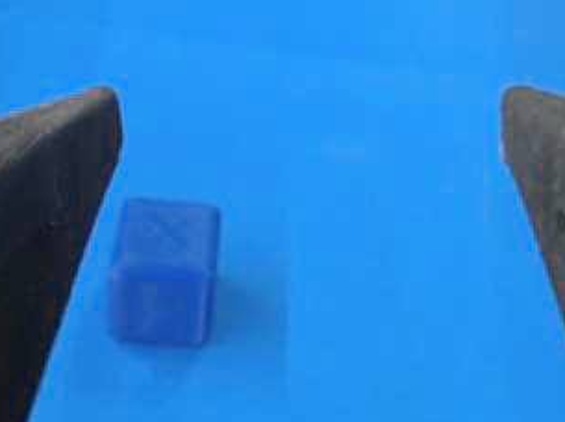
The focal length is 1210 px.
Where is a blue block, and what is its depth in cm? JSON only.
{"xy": [169, 239], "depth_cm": 45.0}
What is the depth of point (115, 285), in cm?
44.2
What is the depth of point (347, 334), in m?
0.477
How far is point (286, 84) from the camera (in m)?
0.588
